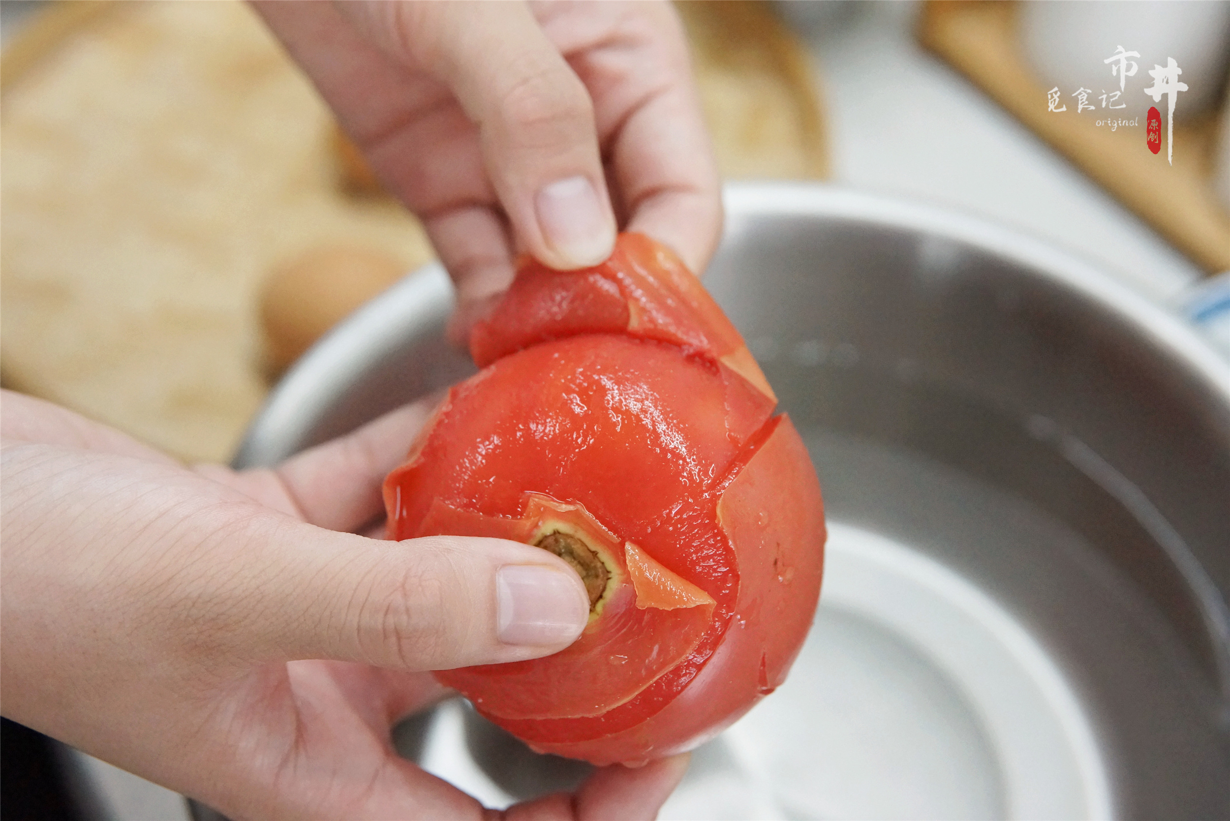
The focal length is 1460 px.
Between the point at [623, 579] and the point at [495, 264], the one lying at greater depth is the point at [495, 264].
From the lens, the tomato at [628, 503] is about 26.4 cm away.
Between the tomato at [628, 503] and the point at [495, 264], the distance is 13.2 cm.
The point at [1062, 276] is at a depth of 38.4 cm.
